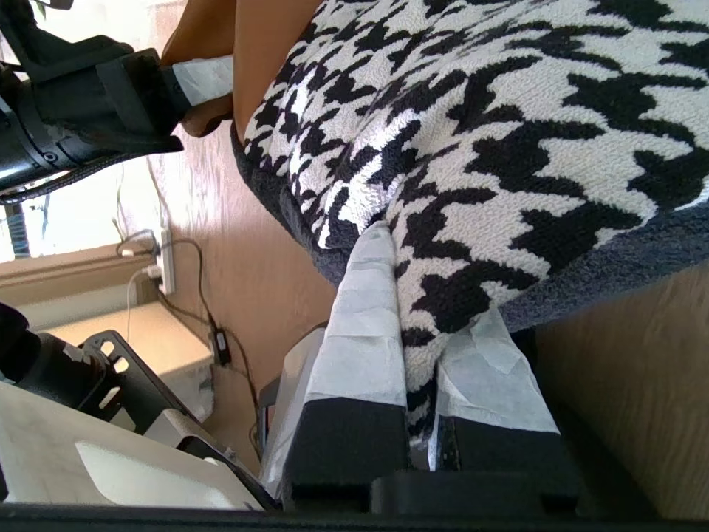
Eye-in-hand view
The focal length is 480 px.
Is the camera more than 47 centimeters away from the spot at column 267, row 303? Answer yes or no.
yes
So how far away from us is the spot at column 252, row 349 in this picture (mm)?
1164 millimeters
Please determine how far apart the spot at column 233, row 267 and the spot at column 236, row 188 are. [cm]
20.1 centimeters
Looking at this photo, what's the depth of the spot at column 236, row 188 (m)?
1.102 meters
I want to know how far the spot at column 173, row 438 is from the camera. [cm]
60.5 centimeters
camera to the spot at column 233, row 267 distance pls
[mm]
1178 millimeters
